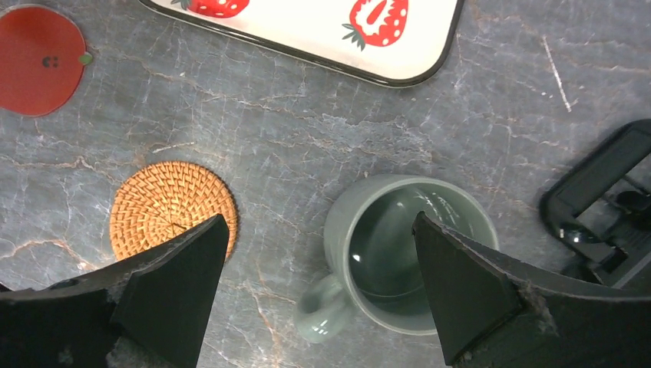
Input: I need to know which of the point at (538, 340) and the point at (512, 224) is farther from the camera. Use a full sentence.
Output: Between the point at (538, 340) and the point at (512, 224), the more distant from the lens is the point at (512, 224).
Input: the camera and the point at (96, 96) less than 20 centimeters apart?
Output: no
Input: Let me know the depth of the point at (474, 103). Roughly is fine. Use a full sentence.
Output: Relative to the camera, the point at (474, 103) sits at a depth of 28 centimeters.
